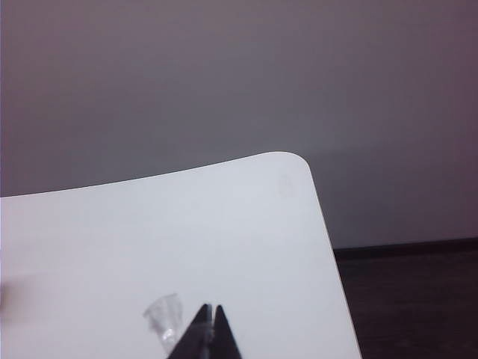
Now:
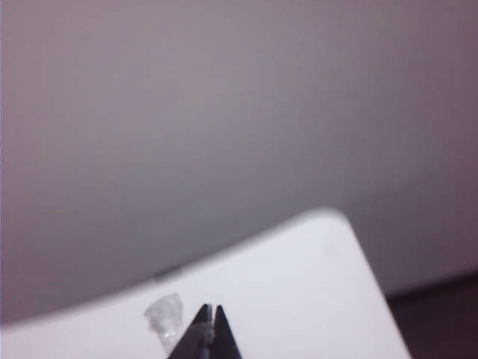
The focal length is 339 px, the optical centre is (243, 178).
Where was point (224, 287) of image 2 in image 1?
[167, 203]
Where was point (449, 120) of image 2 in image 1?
[429, 93]
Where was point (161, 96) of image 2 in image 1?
out of view
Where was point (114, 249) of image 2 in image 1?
[52, 150]
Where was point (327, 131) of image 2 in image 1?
[309, 74]
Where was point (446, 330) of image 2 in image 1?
[364, 293]
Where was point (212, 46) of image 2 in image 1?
out of view
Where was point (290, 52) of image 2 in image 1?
out of view
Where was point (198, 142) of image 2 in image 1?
[168, 50]
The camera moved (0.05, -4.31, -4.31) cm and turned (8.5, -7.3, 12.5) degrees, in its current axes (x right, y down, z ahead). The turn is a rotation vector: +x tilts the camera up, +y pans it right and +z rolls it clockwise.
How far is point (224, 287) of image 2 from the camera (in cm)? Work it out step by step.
In image 1: (167, 203)
Lens distortion: small
Corrected for the turn = (167, 203) rotated by (-8.5, 7.3, -12.5) degrees = (222, 265)
Shift in y = 265 - 287 = -22 px
Pixels from centre = 265 - 178 = 87 px
Depth = (focal length · move down - pixels from centre · move ahead) / shift = (339 · (-4.31) - 87 · (-4.31)) / (-22) = (-1461.09 - (-374.97)) / (-22) = -1086.12 / (-22) = 49.4 cm
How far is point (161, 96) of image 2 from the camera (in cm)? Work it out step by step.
In image 1: out of view, so can't triangulate
Depth by eye ≈ 72.8 cm
